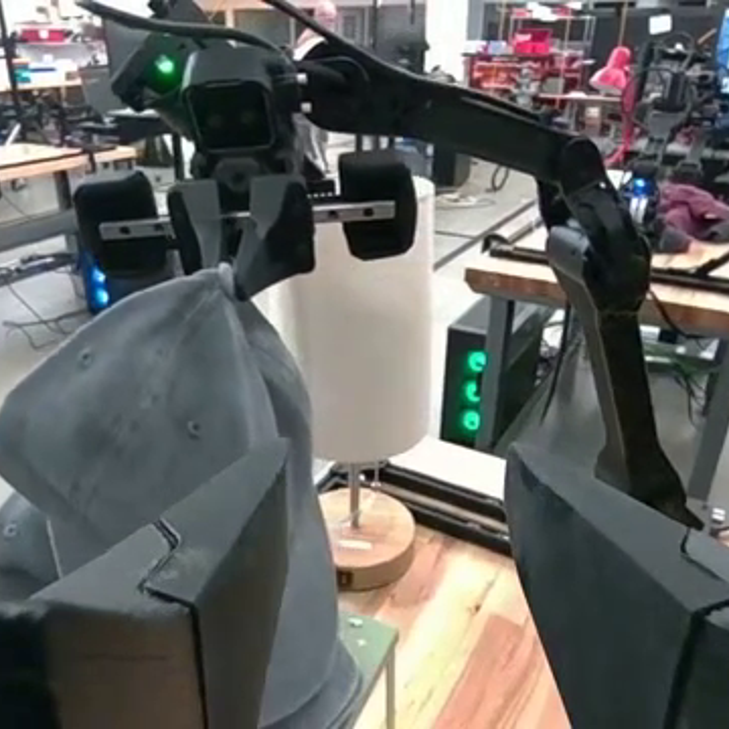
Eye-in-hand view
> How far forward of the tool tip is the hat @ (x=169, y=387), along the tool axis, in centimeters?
16.9 centimeters from the fingertips.
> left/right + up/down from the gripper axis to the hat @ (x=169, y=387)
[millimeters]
You'd move 86 millimeters left and 49 millimeters down.
